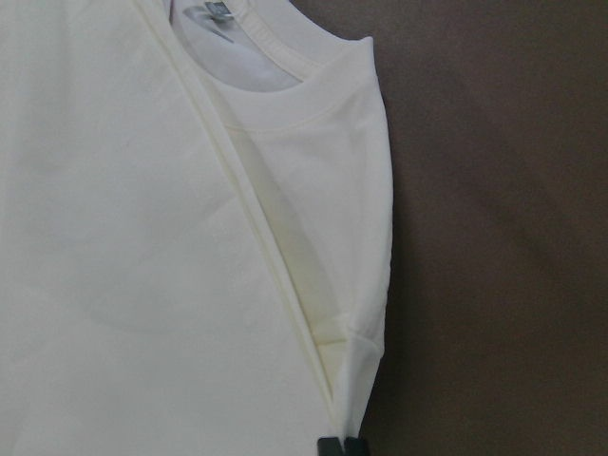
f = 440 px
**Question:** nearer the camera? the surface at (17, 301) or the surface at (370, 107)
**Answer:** the surface at (370, 107)

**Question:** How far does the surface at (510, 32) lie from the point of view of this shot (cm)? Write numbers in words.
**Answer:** twenty-one centimetres

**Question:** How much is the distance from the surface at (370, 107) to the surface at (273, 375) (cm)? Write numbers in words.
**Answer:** fourteen centimetres

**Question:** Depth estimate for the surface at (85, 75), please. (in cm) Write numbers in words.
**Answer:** twenty-seven centimetres

